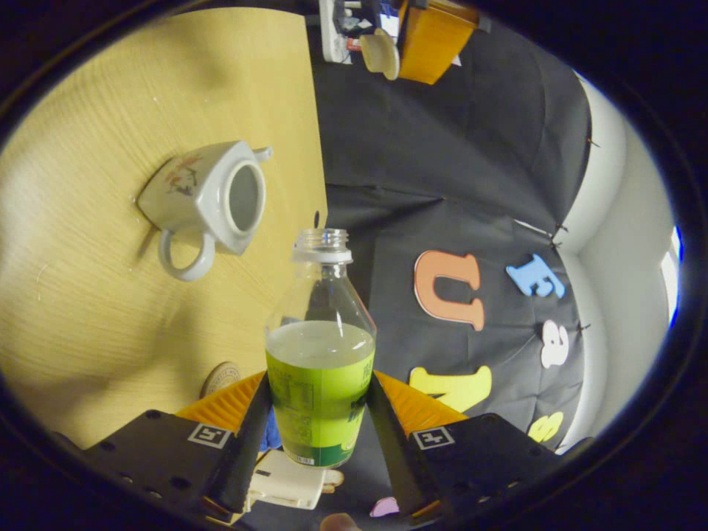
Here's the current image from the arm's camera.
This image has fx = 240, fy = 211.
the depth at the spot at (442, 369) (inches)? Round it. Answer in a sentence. In this image, the depth of the spot at (442, 369) is roughly 24 in.
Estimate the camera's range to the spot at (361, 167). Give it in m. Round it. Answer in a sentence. The estimated depth of the spot at (361, 167) from the camera is 1.00 m.
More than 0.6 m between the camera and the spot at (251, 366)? No
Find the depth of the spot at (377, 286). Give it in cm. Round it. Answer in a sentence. Along the camera's viewing axis, the spot at (377, 286) is 76 cm out.
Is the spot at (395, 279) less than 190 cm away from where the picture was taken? Yes
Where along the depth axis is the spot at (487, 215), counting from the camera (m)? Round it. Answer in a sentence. The spot at (487, 215) has a depth from the camera of 0.96 m.
